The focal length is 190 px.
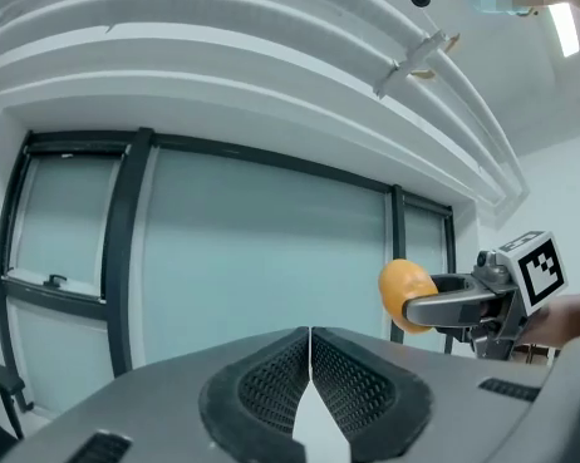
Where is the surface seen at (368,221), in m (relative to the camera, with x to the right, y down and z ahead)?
(0.573, -0.075, 1.310)

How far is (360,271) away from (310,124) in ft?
3.174

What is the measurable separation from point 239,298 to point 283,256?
32.9 centimetres

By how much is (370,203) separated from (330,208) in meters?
0.369

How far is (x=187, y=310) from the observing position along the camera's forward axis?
0.872 metres

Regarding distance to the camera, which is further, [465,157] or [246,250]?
[465,157]

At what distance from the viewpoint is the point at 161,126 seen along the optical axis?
82.0 cm

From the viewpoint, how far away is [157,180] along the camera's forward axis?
910 millimetres

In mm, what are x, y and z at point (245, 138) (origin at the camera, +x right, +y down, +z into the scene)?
(-244, -496, 953)

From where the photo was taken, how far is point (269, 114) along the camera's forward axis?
768 mm

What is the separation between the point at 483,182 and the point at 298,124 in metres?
2.064

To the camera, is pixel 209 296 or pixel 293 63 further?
pixel 209 296

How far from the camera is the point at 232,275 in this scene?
970mm

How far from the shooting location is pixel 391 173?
1190mm

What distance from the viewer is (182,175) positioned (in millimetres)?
957

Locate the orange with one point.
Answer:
(406, 286)

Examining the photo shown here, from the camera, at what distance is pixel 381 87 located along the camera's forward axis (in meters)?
0.719

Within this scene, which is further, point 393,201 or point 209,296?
point 393,201
